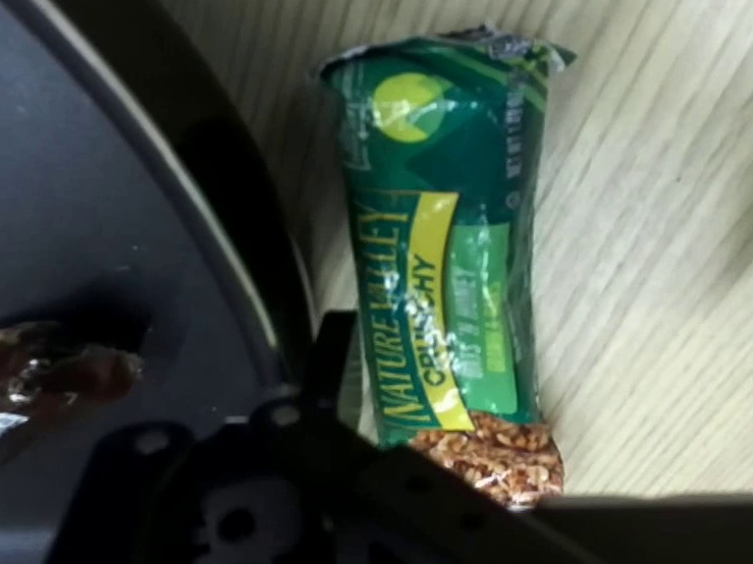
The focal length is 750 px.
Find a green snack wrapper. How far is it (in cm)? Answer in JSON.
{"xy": [443, 94], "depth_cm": 14.0}
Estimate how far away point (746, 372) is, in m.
0.196
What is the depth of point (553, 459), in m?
0.197
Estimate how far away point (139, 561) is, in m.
0.087
